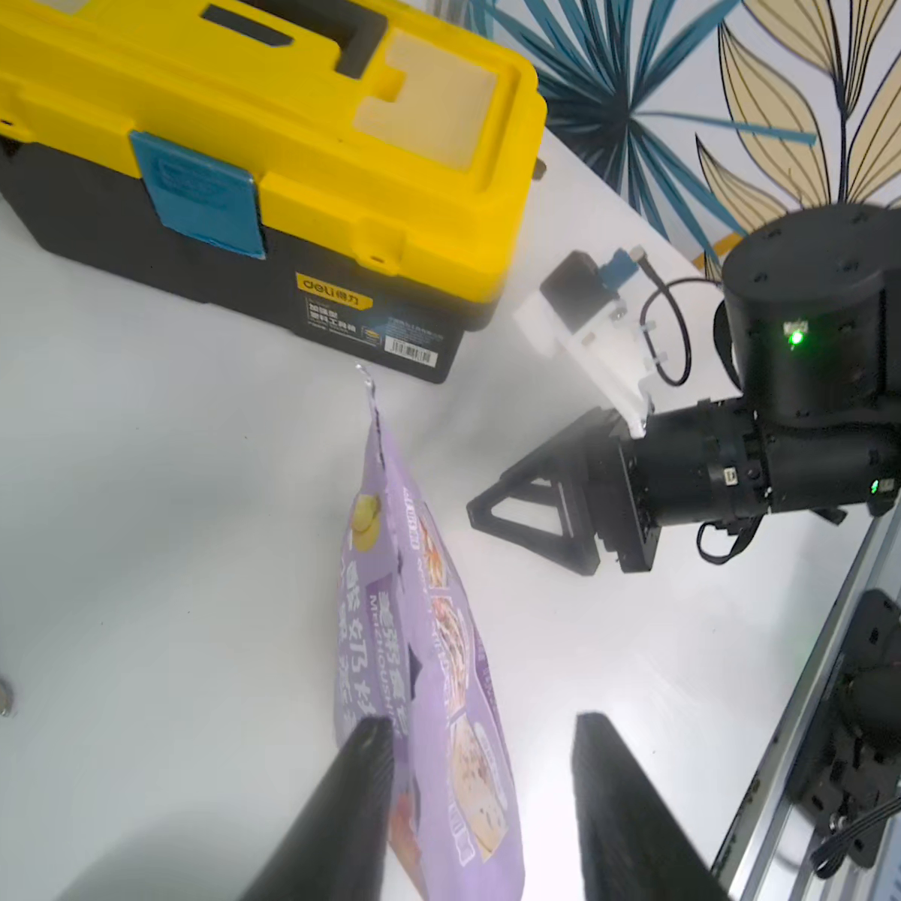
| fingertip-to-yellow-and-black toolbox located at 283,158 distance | 282 mm |
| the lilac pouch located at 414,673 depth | 167 mm |
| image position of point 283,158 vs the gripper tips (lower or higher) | higher |
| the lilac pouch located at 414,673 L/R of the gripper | left |
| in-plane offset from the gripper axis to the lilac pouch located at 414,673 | left 22 mm, down 50 mm |
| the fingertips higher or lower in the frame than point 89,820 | higher |
